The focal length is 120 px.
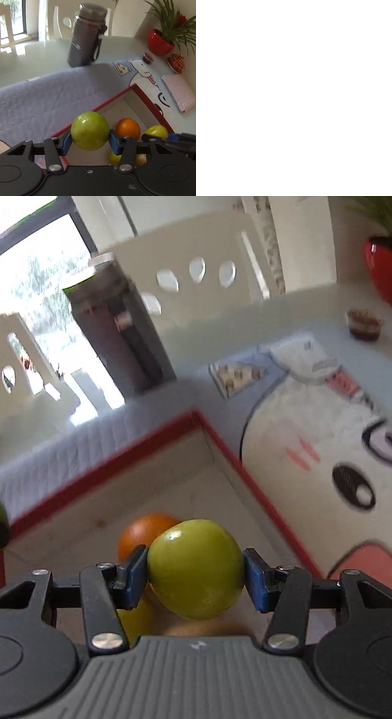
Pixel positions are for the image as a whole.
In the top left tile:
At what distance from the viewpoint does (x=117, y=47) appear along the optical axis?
486 millimetres

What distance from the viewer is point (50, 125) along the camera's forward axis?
0.227m

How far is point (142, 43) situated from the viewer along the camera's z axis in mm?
599

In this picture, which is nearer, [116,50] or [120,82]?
[120,82]

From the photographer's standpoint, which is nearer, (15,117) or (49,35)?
(15,117)

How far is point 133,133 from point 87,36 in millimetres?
237

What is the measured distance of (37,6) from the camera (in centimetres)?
106.0

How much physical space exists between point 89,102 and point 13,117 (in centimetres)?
17.5

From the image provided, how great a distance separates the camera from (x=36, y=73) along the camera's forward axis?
1.007ft

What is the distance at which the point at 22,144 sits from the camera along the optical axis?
0.252ft

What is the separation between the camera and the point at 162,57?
0.595m

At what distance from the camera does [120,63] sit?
367 mm

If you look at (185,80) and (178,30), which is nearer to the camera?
(178,30)

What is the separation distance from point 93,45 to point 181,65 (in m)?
0.489

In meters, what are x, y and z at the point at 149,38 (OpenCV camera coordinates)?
(0.274, -0.313, 0.547)

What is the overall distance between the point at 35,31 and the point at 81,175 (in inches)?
74.71

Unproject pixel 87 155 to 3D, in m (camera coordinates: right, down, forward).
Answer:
(-0.020, 0.113, 0.218)
